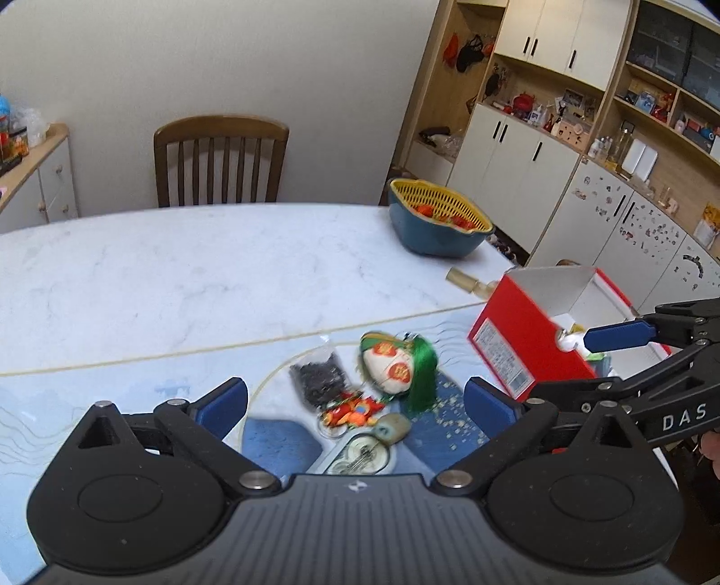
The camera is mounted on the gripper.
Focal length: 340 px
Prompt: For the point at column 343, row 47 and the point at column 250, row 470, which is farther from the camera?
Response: the point at column 343, row 47

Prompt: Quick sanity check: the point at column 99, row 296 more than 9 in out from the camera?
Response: yes

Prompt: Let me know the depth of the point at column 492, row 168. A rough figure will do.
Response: 89 in

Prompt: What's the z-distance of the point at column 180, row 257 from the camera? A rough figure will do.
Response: 16 in

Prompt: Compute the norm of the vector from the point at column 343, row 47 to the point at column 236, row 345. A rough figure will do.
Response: 45 in

